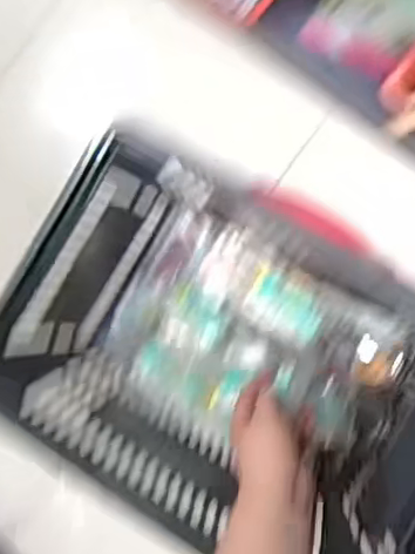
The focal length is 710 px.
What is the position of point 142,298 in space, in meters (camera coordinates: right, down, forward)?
(-0.085, 0.027, 0.953)

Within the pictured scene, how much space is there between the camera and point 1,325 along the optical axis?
0.722 m

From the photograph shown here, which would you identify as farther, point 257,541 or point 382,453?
point 382,453

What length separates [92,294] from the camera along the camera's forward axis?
2.909ft

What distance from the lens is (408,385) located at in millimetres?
858

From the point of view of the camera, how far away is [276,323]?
0.868 meters

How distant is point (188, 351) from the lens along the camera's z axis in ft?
2.918

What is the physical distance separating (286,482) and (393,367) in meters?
0.295

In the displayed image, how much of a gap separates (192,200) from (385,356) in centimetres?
31.7

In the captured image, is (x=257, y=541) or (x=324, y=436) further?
(x=324, y=436)

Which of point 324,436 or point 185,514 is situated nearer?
point 185,514

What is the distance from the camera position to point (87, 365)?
35.55 inches

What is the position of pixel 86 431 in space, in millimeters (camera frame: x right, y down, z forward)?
(-125, 158, 760)

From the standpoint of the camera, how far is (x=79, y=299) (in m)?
0.864

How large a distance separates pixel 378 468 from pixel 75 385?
0.369 m

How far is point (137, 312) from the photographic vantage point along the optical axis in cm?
95.4

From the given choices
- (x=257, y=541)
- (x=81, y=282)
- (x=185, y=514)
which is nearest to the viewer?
(x=257, y=541)

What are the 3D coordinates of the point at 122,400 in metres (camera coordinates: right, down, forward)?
(-0.105, 0.152, 0.910)

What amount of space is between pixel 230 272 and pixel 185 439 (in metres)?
0.209

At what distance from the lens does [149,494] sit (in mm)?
742

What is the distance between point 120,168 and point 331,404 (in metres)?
0.371

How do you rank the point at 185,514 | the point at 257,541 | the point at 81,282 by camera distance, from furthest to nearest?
the point at 81,282 → the point at 185,514 → the point at 257,541
